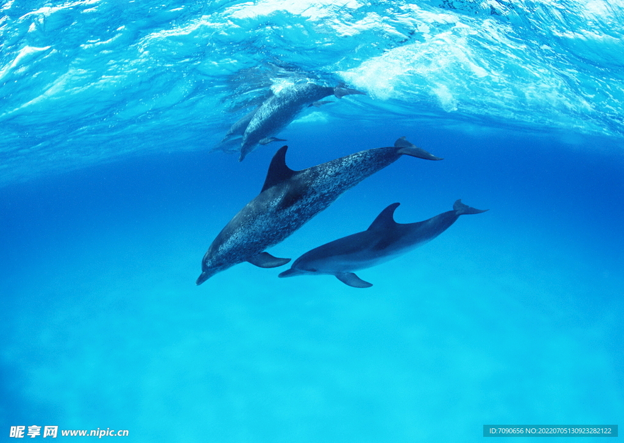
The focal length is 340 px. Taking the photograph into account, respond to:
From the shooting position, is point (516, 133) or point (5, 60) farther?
point (516, 133)

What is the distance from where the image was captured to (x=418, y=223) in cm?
558

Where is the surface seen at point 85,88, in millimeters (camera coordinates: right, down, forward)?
(-10043, -5877, 15094)

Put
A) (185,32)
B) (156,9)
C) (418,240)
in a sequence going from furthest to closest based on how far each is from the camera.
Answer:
(185,32), (156,9), (418,240)

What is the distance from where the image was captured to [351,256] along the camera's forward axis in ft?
18.7

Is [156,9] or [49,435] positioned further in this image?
[49,435]

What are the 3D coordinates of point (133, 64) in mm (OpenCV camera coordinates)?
(-7004, -6154, 13406)

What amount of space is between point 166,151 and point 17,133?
2856 cm

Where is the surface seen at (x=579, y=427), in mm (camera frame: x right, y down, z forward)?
(8775, 6764, 11203)

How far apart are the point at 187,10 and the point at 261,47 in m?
3.30

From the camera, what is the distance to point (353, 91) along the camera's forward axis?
9.44 meters

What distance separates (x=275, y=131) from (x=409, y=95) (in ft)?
54.4

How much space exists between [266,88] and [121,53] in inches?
273

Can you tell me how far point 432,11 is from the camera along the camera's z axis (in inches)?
404

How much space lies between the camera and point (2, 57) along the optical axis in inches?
417

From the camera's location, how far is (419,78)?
17984 millimetres

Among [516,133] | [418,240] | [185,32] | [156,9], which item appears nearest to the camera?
[418,240]

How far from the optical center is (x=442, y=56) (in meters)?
14.2

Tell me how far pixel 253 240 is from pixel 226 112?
21628 millimetres

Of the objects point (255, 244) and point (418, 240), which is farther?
point (418, 240)

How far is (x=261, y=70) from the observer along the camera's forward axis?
14812 mm

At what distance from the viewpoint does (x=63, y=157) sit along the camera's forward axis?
34.6m

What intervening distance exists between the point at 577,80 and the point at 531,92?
366 centimetres
